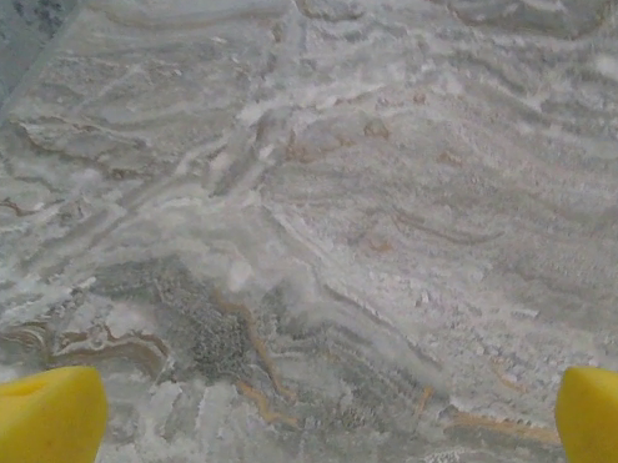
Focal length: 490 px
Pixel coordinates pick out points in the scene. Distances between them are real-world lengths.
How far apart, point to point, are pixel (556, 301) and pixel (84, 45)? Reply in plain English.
It comes to 34.2 cm.
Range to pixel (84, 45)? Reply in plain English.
I'd say 34.7 cm.
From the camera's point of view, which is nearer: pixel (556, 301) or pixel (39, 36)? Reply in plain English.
The closer one is pixel (556, 301).
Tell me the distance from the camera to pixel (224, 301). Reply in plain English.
That's 22.0 cm.
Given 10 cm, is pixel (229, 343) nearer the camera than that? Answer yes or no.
No
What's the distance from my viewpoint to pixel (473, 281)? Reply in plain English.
I'd say 21.0 cm.
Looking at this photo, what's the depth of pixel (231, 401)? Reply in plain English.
Its depth is about 19.6 cm.
